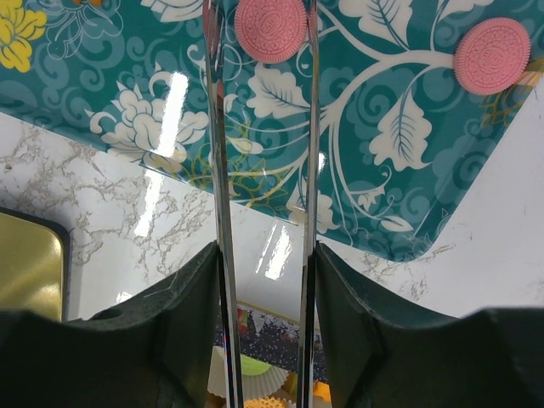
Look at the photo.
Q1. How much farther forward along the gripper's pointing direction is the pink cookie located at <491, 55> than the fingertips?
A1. I'd say 12.2 centimetres.

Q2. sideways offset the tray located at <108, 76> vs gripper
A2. I'd say 10.5 centimetres to the left.

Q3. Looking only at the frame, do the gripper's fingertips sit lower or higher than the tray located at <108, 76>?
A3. In the frame, the gripper's fingertips appear lower than the tray located at <108, 76>.

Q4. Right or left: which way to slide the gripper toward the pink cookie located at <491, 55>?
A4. From what I can see, right.

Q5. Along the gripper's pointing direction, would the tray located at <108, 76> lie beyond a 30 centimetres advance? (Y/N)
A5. N.

